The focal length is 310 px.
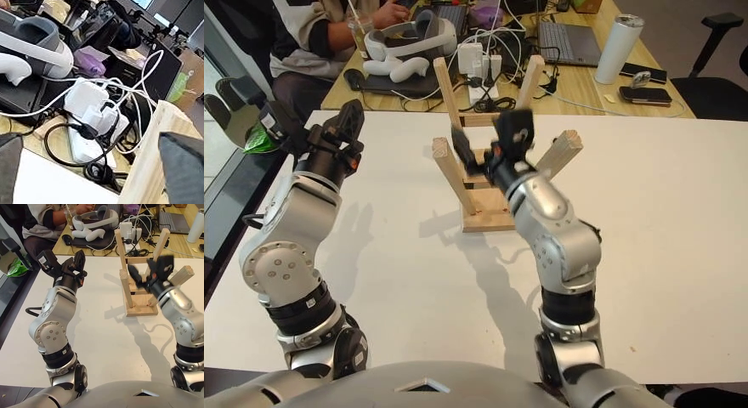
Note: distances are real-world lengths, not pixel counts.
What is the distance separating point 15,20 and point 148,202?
717 millimetres

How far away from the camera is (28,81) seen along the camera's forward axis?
69.0 centimetres

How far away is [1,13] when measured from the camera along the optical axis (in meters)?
0.840

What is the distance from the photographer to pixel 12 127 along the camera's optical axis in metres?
0.555

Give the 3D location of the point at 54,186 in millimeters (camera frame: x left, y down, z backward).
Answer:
(77, 135, -483)

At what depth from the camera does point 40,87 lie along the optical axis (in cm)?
70.7

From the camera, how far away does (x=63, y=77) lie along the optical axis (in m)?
0.760

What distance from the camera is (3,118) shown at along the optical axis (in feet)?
1.854

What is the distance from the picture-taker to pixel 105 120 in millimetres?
652

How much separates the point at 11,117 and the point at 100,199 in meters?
0.223

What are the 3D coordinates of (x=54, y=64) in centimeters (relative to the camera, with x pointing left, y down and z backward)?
(11.0, -8.5, -71.6)

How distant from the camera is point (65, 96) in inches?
29.05

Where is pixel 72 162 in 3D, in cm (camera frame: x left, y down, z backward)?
(5.8, 11.5, -57.5)

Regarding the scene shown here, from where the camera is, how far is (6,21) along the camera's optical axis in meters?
0.841

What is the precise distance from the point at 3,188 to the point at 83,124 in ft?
1.905
